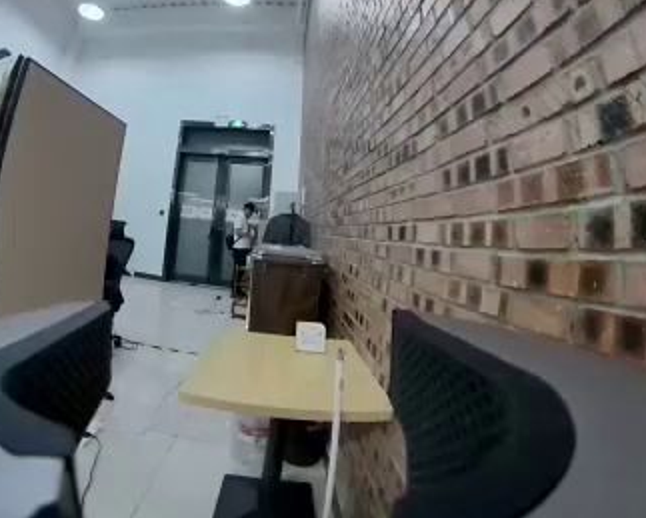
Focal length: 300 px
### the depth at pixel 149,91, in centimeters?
466.5 centimeters

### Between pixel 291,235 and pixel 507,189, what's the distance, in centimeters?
267.8 centimeters

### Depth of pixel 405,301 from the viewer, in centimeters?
90.8 centimeters

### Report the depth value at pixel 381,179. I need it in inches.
44.0 inches

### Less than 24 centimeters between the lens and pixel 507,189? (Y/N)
N

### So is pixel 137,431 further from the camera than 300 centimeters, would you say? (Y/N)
N

